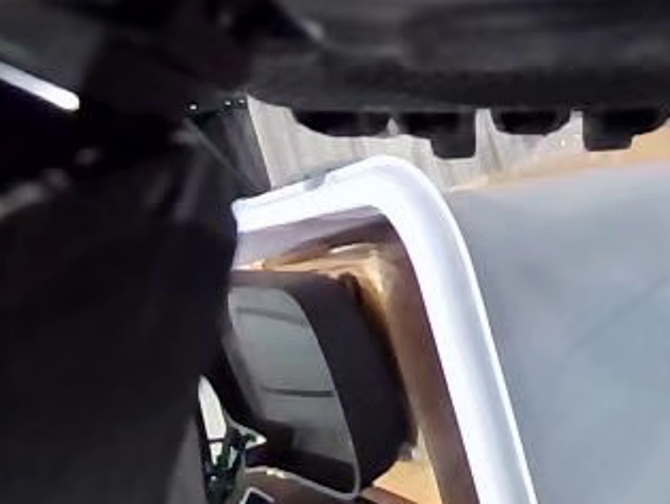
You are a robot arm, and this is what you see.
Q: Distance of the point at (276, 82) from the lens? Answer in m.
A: 0.063 m.
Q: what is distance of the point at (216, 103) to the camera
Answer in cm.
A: 6.2 cm.
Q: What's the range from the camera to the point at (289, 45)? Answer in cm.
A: 5.8 cm.
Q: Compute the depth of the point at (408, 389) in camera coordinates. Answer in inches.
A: 15.9 in.
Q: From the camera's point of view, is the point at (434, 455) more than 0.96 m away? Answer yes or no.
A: No.
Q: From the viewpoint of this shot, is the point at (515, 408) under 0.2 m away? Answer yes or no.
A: No.
